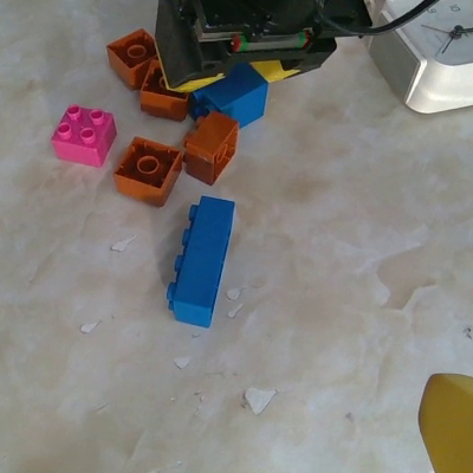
**Suppose the wrist-camera picture is spun 180 degrees. Of the blue lego at (190, 296) or the orange lego at (147, 174), which ends up closer to the image's bottom?**
the orange lego

**To spot the orange lego at (147, 174) near the end of an edge-to-edge sweep of the photo, should the sweep begin at the left or right edge?**
right

**A caption banner slides in from one edge of the photo. From which edge, top or bottom, must it come to cover the orange lego at (147, 174) before the blue lego at (190, 296)?**
top

